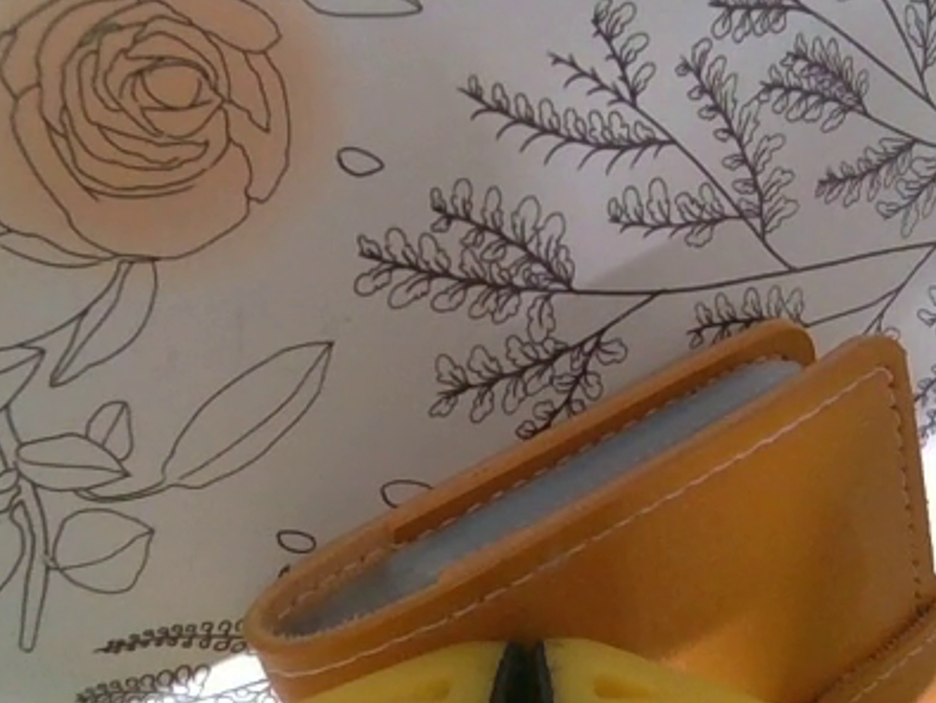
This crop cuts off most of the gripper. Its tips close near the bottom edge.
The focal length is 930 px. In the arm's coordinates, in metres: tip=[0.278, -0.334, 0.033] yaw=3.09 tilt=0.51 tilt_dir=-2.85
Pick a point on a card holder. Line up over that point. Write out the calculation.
Card holder: pixel (721, 526)
Spot straight below the gripper: (448, 591)
Offset right in the image ~ 0.021 m
Offset up in the image ~ 0.013 m
Image right, in the arm's axes = (cos(yaw), sin(yaw)) = (cos(3.09), sin(3.09)) = (-0.999, 0.052)
Image up, in the arm's axes = (-sin(yaw), cos(yaw)) = (-0.052, -0.999)
Move = offset right * image right + offset up * image up = 0.021 * (-0.999, 0.052) + 0.013 * (-0.052, -0.999) = (-0.022, -0.012) m
Target = tip + move = (0.278, -0.334) + (-0.022, -0.012) = (0.256, -0.346) m
Distance to move = sqrt((-0.022)**2 + (-0.012)**2) = 0.025 m
Already lined up (within 0.02 m)? 0.025 >= 0.02, so no
